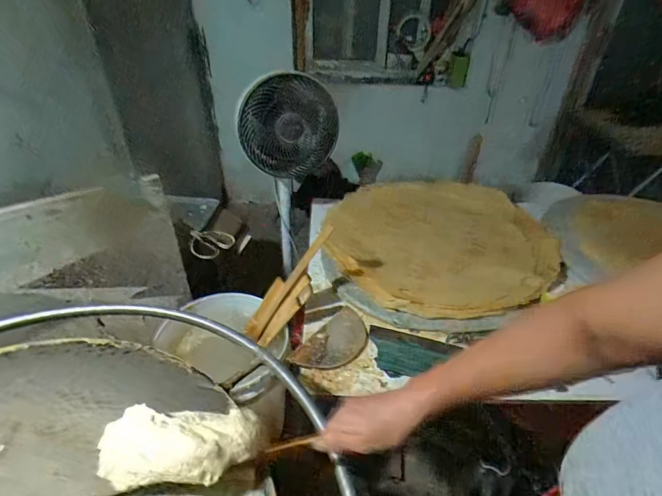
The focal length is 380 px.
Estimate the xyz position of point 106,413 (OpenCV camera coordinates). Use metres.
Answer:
(-0.288, 0.212, 0.491)

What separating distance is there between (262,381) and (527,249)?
2.675 feet

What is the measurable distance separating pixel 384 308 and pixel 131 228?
62.0 centimetres

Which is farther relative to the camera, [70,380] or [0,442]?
[70,380]

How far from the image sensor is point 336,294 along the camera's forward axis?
37.36 inches

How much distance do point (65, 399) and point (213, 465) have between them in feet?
0.831

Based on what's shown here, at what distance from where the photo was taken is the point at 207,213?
160.6cm

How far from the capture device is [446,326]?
86.2 centimetres

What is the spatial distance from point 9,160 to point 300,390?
1010 millimetres

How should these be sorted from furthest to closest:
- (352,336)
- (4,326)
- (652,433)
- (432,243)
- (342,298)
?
1. (432,243)
2. (342,298)
3. (352,336)
4. (4,326)
5. (652,433)

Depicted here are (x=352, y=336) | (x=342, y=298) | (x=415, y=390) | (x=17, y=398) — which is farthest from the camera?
(x=342, y=298)

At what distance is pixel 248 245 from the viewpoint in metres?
1.705

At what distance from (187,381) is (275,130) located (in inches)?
30.61

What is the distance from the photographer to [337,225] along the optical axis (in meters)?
1.145

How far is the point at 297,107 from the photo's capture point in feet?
3.434

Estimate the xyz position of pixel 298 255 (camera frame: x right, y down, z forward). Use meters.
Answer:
(-0.128, 0.029, 1.494)

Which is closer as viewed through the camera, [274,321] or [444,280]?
[274,321]

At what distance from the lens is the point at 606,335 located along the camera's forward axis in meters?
0.367

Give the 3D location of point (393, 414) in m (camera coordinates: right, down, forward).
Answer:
(0.070, 0.186, 0.428)

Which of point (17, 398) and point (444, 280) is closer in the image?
point (17, 398)

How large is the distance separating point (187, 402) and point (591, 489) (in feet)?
1.482

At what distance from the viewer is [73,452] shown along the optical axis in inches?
17.67

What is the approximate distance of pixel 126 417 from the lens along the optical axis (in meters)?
0.441
